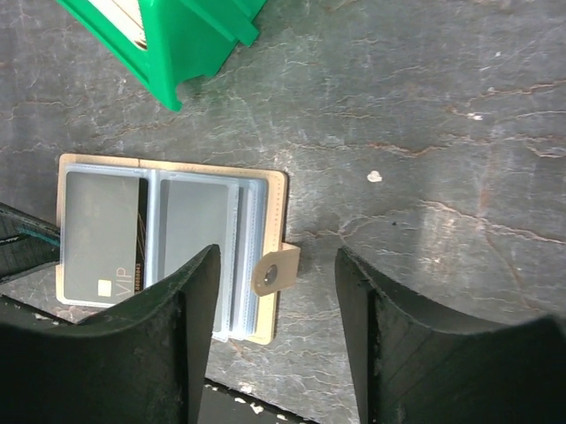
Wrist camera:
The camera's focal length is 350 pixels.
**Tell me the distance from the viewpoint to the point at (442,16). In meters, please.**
0.169 m

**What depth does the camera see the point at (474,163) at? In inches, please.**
6.7 in

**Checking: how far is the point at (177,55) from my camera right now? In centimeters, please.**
16.1 cm

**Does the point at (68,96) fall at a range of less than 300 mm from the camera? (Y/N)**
Y

